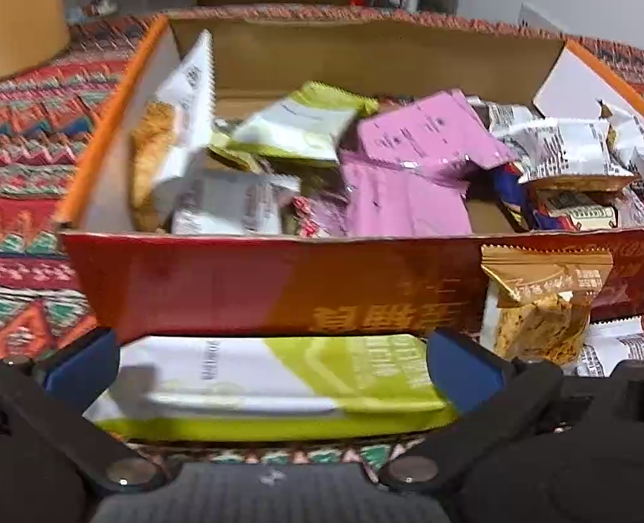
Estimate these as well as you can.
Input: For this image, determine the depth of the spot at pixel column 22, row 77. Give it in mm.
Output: about 368 mm
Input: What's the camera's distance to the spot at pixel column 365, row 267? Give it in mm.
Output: about 161 mm
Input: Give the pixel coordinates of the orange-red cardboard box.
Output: column 282, row 291
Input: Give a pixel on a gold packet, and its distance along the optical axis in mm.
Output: column 543, row 311, 153 mm
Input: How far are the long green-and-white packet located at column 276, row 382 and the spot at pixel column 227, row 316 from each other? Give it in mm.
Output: about 33 mm
